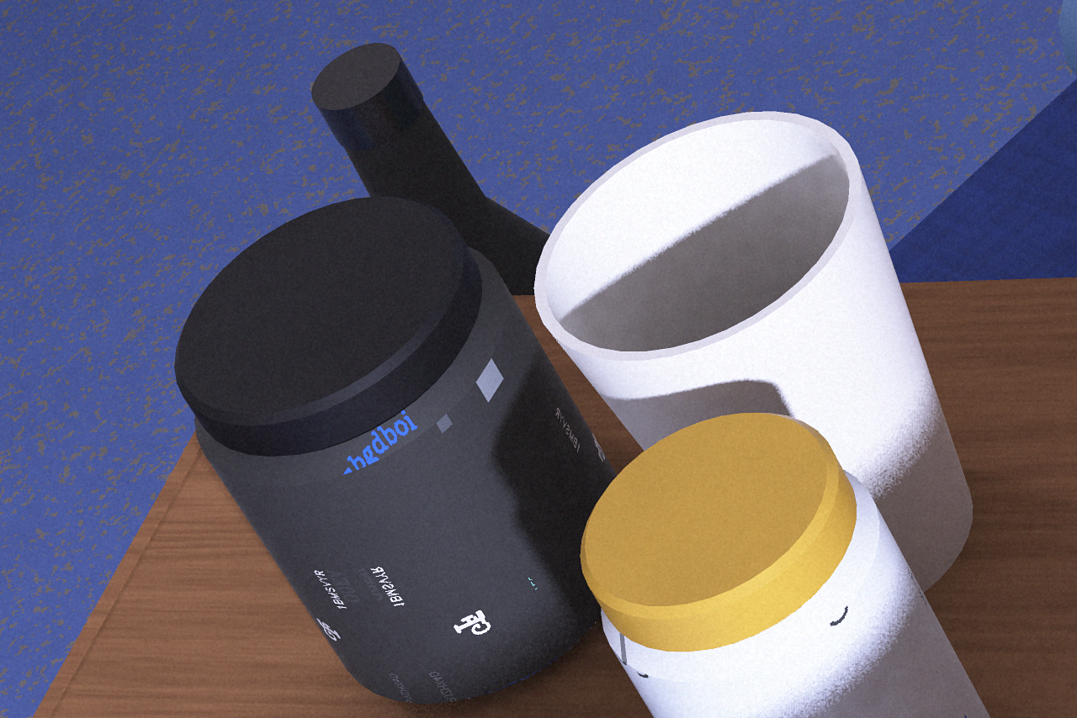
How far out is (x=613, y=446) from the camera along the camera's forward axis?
4.004 feet

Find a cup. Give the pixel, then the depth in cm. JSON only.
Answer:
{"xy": [724, 261], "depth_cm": 113.7}

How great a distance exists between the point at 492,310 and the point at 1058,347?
0.15 meters

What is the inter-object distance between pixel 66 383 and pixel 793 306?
7.376 ft

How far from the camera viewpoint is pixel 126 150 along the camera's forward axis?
345.6 cm

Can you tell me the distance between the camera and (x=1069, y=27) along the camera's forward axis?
158.8 cm

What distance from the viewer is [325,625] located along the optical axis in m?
1.17

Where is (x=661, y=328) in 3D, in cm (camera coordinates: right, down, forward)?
(3.1, -0.8, 113.6)

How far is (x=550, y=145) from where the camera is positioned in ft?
10.59

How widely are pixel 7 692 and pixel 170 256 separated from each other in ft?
1.38

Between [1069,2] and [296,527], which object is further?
[1069,2]

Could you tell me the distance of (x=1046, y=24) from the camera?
121.57 inches

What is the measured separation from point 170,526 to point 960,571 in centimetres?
25.5

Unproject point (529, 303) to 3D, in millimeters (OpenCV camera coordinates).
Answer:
(-2, -16, 1281)

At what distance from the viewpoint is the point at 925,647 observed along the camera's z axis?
103.5 centimetres

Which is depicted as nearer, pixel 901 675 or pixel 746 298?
pixel 901 675

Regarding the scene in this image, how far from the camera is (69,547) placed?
312.8 centimetres

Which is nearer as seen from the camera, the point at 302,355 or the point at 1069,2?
the point at 302,355
